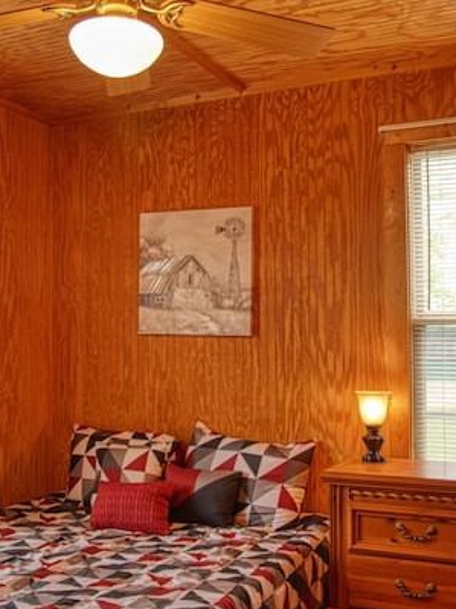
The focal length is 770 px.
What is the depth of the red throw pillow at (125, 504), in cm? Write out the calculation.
Edges: (91, 503), (170, 509)
True size ≈ 33.5 cm
Size in pixels = √((170 - 91)² + (509 - 503)²) = 79 px
Depth = focal length × true size / size in pixels = 770 × 33.5 / 79 = 326.5 cm
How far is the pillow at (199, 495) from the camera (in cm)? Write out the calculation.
Edges: (164, 479), (243, 479)
True size ≈ 34.7 cm
Size in pixels = 243 - 164 = 79 px
Depth = focal length × true size / size in pixels = 770 × 34.7 / 79 = 338.2 cm
